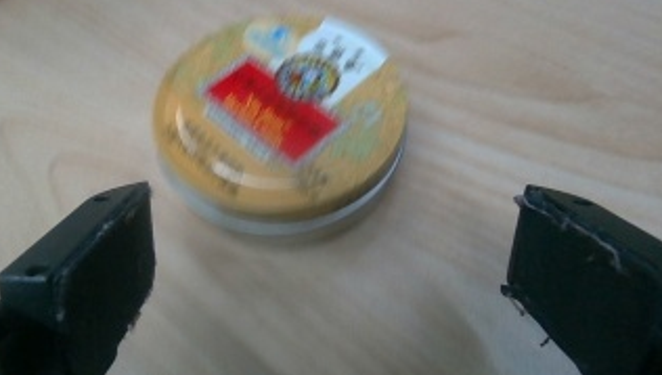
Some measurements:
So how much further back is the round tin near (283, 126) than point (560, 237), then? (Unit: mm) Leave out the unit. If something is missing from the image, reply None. 36
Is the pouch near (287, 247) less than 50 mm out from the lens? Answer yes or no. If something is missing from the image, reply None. None
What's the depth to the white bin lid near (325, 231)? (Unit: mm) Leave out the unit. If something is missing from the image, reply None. None
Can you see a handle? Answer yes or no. No
